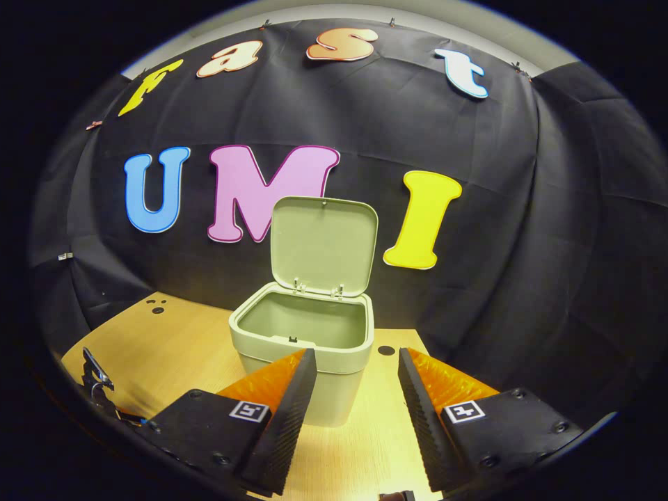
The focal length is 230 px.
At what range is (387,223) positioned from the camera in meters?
0.559

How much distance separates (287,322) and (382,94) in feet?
2.237

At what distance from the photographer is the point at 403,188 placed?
1.713 feet

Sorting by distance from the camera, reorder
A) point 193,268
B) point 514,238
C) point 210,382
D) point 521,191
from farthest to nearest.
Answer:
point 193,268, point 514,238, point 521,191, point 210,382

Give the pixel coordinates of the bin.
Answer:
(339,385)

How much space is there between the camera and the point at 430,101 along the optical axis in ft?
1.420

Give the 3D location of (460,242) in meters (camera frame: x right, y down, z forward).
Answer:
(0.365, -0.030, 0.573)

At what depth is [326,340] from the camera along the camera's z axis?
49.3cm

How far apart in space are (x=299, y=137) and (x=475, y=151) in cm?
47.3

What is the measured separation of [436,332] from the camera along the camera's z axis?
70.8 centimetres

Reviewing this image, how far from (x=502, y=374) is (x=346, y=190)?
85.0cm

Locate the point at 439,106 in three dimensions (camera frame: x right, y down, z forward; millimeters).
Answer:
(269, -452, 436)

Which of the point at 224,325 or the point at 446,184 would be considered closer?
the point at 446,184

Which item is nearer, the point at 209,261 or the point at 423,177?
the point at 423,177

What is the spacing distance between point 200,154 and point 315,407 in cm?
71.7

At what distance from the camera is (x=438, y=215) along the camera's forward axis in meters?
0.538

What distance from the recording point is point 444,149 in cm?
47.7

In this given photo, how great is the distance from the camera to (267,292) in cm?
41.0
